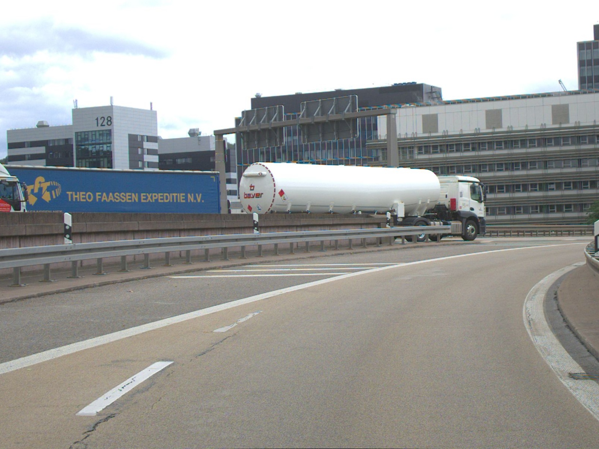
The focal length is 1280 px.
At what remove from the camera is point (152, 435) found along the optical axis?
28.2 ft

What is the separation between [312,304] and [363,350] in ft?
20.3

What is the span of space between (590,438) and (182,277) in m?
17.9

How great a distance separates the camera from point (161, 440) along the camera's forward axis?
845cm

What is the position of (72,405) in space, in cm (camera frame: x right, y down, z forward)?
(-174, 138, 984)

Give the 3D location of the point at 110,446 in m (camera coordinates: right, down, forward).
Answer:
(-1.20, 1.40, 8.19)

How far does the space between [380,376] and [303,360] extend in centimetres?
134

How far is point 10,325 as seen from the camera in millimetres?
15768

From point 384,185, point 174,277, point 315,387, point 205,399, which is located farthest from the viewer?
point 384,185

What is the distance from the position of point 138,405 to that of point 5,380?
176 cm

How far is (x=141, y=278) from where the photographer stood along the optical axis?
2471cm

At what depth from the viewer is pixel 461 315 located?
18.3 m

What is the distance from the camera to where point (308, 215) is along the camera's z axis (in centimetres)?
4640

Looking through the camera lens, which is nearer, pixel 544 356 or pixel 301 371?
pixel 301 371

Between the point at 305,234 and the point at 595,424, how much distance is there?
2832cm

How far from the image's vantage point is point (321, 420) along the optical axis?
30.1ft

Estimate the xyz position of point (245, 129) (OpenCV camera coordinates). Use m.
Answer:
(-3.35, -5.85, 79.74)

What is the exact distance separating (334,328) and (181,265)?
1359 centimetres

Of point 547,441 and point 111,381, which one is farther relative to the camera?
point 111,381

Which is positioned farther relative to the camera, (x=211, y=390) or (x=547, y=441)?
(x=211, y=390)

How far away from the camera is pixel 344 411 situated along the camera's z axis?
9685 mm

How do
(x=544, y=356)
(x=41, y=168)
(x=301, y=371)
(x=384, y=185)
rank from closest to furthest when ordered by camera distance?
(x=301, y=371) < (x=544, y=356) < (x=384, y=185) < (x=41, y=168)

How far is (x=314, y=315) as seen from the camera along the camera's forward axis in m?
18.0
